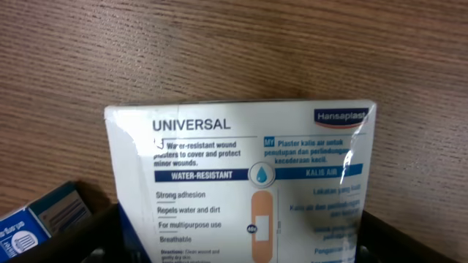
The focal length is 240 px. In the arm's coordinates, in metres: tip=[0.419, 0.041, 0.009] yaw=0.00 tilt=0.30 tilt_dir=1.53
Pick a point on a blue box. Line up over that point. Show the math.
Blue box: pixel (49, 215)
Spot straight below the gripper: (232, 216)
Gap right in the picture ≈ -0.070 m
Gap up in the picture ≈ 0.001 m
Picture right, in the arm's axes = (cos(yaw), sin(yaw)) = (cos(0.00), sin(0.00)) = (1.000, 0.000)
Picture up, in the arm's axes = (-sin(yaw), cos(yaw)) = (0.000, 1.000)
Move = gap right × picture right + gap up × picture up = -0.070 × (1.000, 0.000) + 0.001 × (0.000, 1.000) = (-0.070, 0.001) m
Goal = tip + move = (0.419, 0.041) + (-0.070, 0.001) = (0.349, 0.042) m
Length of the move = √((-0.070)² + 0.001²) = 0.070 m
Already lined up (within 0.02 m)? 0.070 ≥ 0.02, so no
